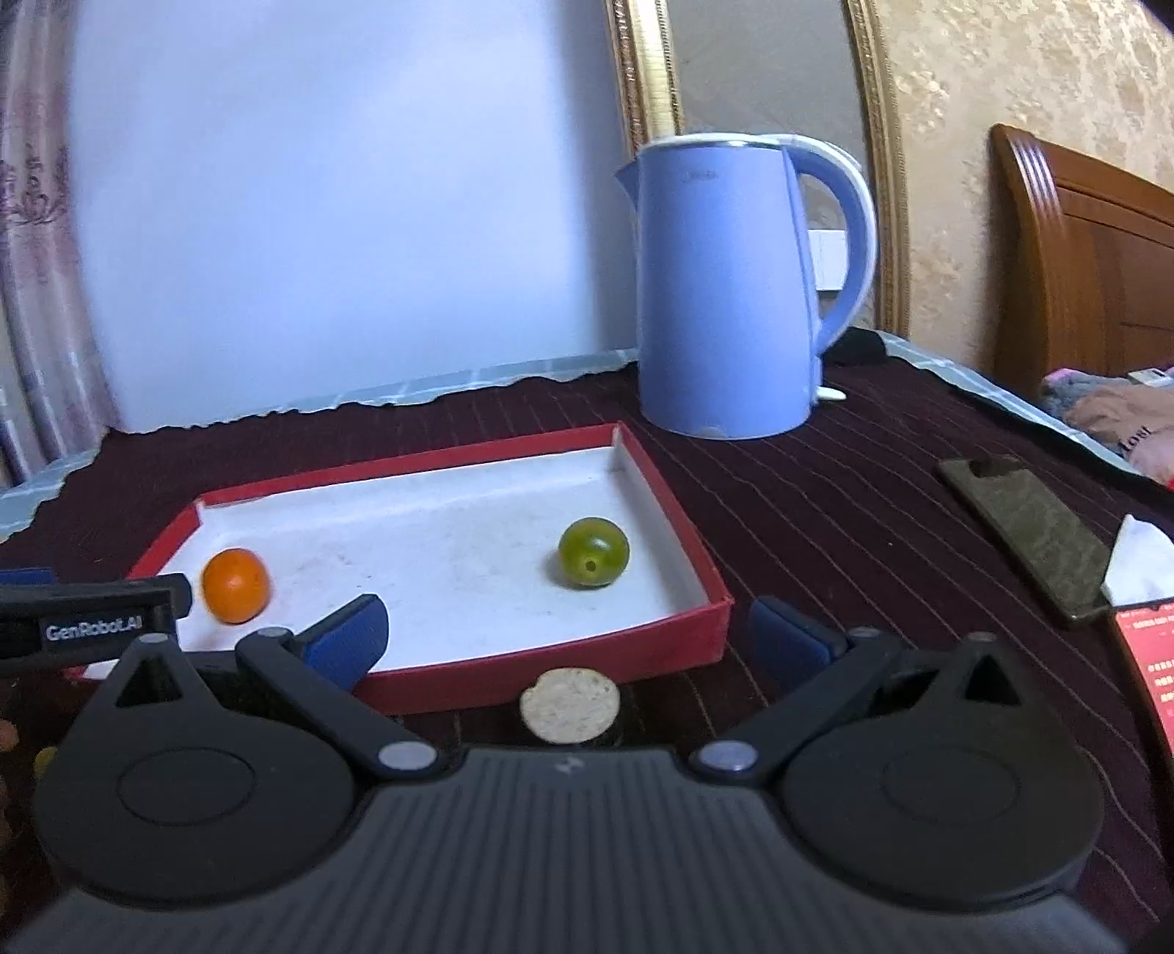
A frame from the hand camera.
Suppose the right arm holds the small green fruit at (593, 548) and the left arm holds the tall blue electric kettle, each across its width. Which arm has its fingers farther apart, right arm or left arm? Answer in JSON.
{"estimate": "left arm"}
If a short strip of tape had to go all the way around its width, which is it more likely to reach around, the tall blue electric kettle or the small green fruit at (593, 548)? Answer in JSON.
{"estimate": "the small green fruit"}
If the robot collected items in top-down order as shown in the photo, which of the tall blue electric kettle or the small green fruit at (593, 548) would be collected later? Answer in JSON.
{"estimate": "the small green fruit"}
Which of the tall blue electric kettle or the small green fruit at (593, 548) could the wrist camera touch with a longer straight move? Answer in JSON.
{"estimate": "the tall blue electric kettle"}
